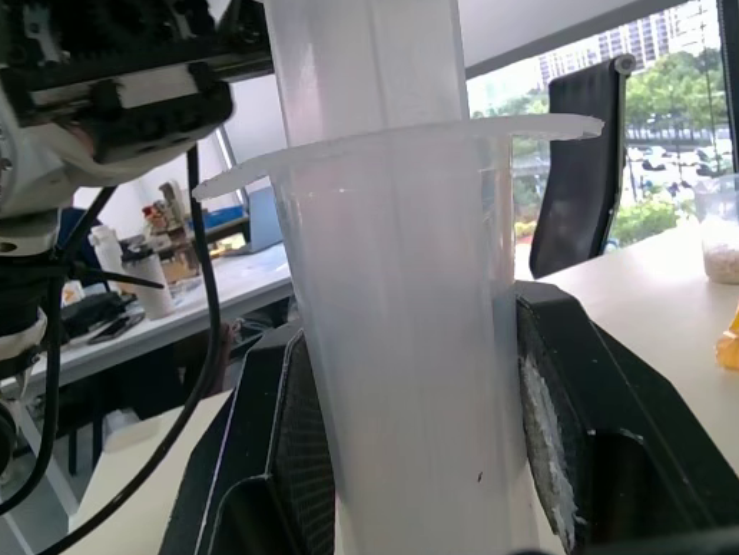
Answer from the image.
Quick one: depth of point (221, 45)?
13.8 cm
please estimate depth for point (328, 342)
8.0 cm
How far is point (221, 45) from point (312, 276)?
8.7 cm
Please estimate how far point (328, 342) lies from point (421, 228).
2.1 cm
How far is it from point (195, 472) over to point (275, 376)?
1.6 cm
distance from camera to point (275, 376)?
7.4 cm
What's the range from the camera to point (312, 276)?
7.9 cm
